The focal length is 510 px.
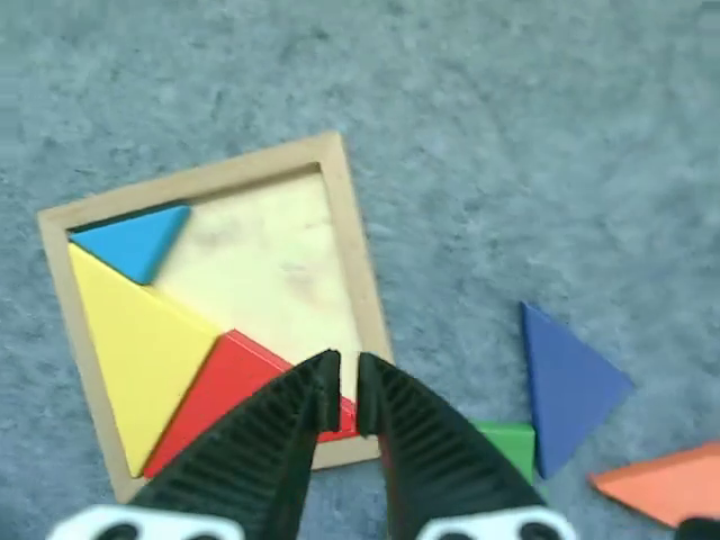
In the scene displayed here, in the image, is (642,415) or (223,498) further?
(642,415)

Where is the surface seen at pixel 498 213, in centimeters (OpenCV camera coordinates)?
(4.6, -2.1, 18.6)

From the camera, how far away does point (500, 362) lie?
19.0 cm

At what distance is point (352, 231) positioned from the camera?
19.0 centimetres

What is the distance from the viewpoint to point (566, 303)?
186 millimetres

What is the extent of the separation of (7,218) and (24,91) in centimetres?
5.3

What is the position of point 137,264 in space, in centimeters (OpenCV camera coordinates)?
(-9.1, -0.2, 19.7)

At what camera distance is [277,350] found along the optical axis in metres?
0.198

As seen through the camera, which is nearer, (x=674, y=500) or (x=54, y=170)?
(x=674, y=500)

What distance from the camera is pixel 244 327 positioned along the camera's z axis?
199mm

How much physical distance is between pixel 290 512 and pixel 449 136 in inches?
5.50

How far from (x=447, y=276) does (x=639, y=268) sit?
6.8 cm

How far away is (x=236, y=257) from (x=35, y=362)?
103 millimetres

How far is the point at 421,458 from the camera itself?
91 millimetres

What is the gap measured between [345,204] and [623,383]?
117 millimetres

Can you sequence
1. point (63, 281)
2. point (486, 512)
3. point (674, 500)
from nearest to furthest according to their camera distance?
point (486, 512), point (674, 500), point (63, 281)

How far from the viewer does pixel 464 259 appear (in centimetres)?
18.9

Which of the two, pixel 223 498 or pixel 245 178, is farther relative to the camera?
pixel 245 178

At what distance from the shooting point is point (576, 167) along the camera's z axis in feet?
0.597

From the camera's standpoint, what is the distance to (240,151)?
197mm

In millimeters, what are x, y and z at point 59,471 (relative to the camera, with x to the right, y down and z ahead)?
(-136, 87, 219)

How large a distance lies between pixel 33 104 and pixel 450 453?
0.718 ft

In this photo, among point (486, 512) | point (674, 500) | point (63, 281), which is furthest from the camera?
point (63, 281)
